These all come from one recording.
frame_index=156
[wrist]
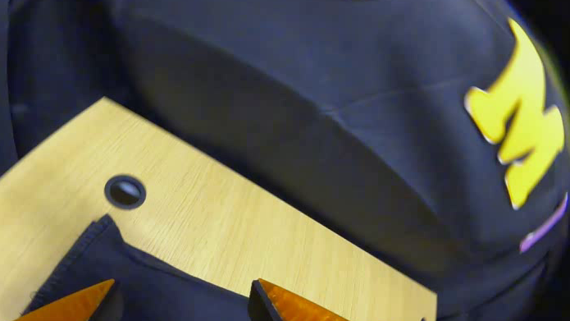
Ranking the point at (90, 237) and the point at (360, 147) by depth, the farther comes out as the point at (360, 147).
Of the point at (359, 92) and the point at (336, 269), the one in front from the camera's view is the point at (359, 92).
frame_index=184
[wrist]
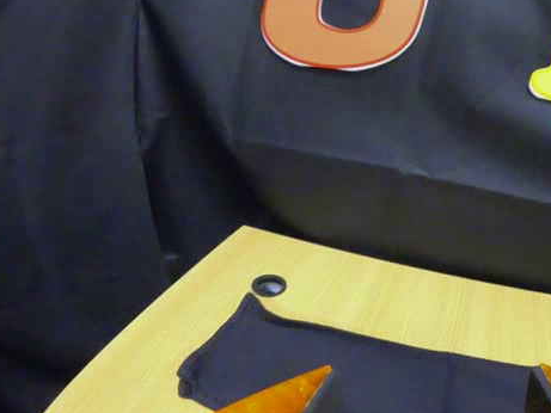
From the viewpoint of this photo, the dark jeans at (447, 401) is 0.337 m away.
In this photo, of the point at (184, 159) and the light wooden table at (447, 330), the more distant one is the point at (184, 159).
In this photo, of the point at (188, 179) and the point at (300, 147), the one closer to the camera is the point at (300, 147).
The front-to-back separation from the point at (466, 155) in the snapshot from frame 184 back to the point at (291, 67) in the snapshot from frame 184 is 0.093 m.
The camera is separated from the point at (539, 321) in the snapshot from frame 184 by 0.446 m.
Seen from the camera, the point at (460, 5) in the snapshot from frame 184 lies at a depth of 0.423 m.
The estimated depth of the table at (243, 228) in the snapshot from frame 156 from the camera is 0.373 m.
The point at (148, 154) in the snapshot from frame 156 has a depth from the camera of 0.354 m.
